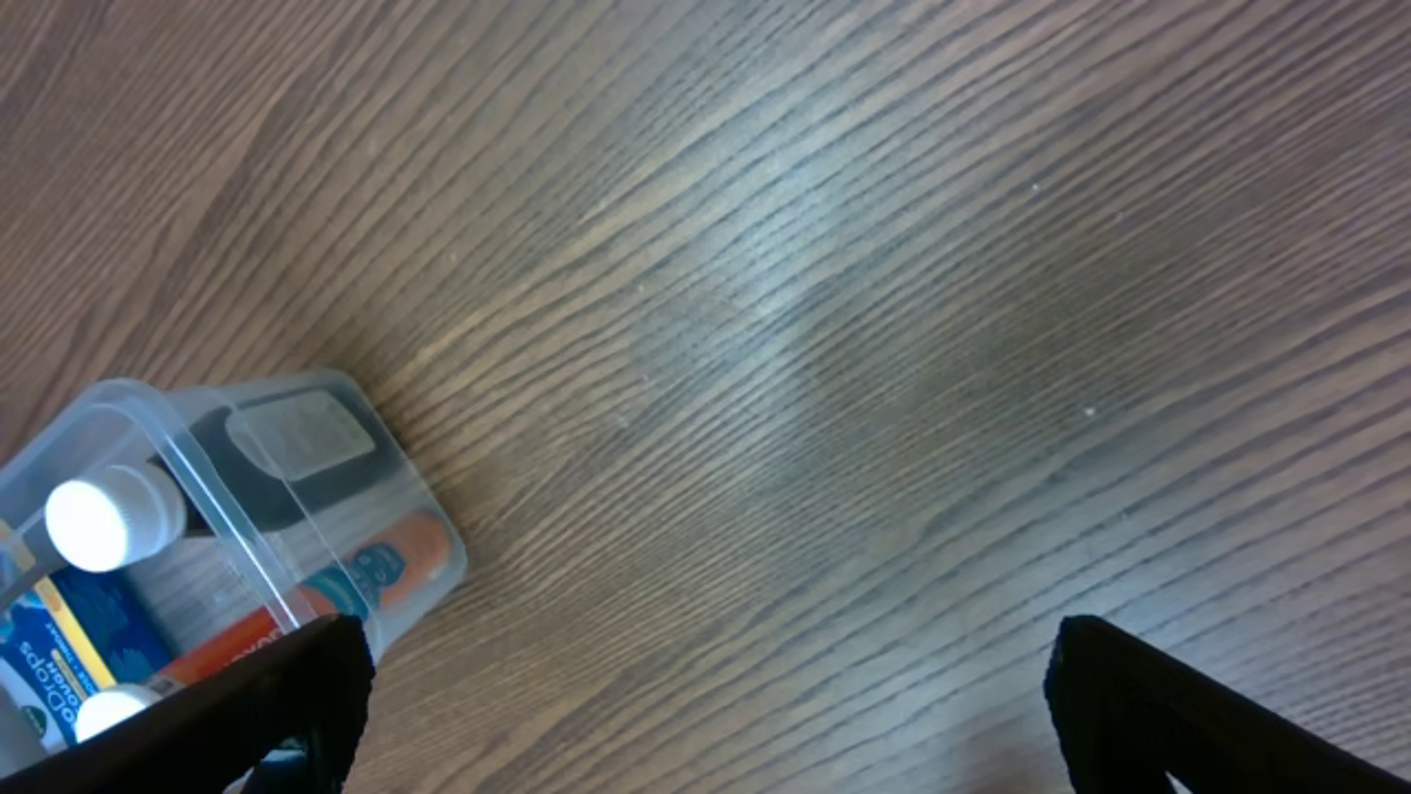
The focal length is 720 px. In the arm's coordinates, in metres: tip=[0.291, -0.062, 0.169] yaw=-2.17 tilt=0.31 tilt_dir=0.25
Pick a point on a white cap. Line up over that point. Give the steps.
White cap: at (115, 510)
Going straight down, the gripper lands at: (814, 385)
Gap right in the picture ~ -0.191 m
Gap up in the picture ~ -0.025 m
Picture right, in the arm's axes = (cos(yaw), sin(yaw)) = (cos(-2.17), sin(-2.17)) = (-0.564, -0.826)
Picture up, in the arm's axes = (-sin(yaw), cos(yaw)) = (0.826, -0.564)
Move = gap right * picture right + gap up * picture up = -0.191 * (-0.564, -0.826) + (-0.025) * (0.826, -0.564) = (0.087, 0.172) m
New position = tip + move = (0.291, -0.062) + (0.087, 0.172) = (0.378, 0.110) m
Distance to move = sqrt(0.087**2 + 0.172**2) = 0.193 m
Lined up already (within 0.02 m)? 0.193 >= 0.02, so no
